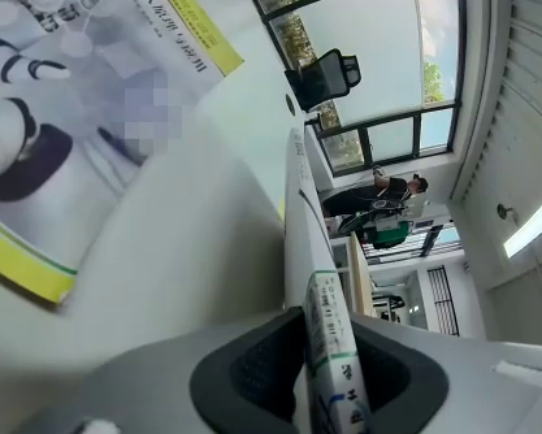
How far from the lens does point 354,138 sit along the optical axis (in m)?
2.566

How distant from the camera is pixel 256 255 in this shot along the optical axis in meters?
0.194

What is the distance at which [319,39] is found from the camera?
1574 mm

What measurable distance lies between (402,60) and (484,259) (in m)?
3.367

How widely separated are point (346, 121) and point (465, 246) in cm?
304.0

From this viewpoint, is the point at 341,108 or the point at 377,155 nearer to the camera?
the point at 341,108

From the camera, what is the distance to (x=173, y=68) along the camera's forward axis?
0.399ft

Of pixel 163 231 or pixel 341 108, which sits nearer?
pixel 163 231

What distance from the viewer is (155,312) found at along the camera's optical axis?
9.6cm

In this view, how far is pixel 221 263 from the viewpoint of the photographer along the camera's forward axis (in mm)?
151

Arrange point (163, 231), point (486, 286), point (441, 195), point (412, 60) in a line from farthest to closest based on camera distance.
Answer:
point (441, 195), point (486, 286), point (412, 60), point (163, 231)

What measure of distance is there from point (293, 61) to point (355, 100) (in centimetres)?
90.9

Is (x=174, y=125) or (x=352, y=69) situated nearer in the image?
(x=174, y=125)

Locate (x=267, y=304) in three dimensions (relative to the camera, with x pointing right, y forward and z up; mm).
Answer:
(-6, 187, -87)

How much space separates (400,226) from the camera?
341.2 cm

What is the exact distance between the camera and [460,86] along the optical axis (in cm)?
146.0

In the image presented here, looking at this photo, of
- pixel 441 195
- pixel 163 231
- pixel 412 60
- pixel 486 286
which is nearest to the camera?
pixel 163 231

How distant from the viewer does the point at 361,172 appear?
3002 millimetres

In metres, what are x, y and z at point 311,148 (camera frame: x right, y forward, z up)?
(0.527, 2.529, 0.934)

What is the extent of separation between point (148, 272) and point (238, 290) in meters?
0.077

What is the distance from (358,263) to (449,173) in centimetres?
284.1

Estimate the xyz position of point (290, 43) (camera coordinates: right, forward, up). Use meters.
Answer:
(0.125, 1.662, 1.838)

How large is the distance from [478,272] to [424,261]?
368.8cm
